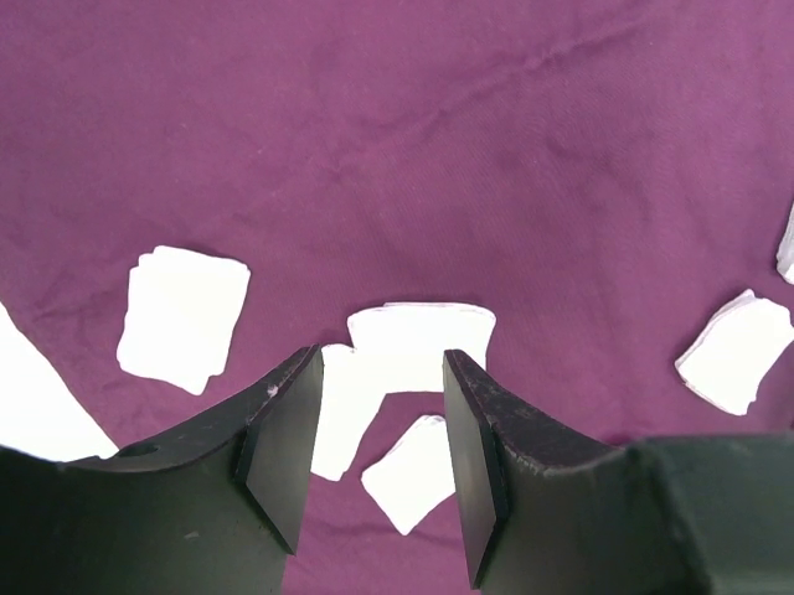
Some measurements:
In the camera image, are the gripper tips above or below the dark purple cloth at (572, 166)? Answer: below
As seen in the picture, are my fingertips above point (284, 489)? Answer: yes
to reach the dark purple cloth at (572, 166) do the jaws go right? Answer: yes
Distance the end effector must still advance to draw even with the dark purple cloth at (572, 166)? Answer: ~6.1 inches
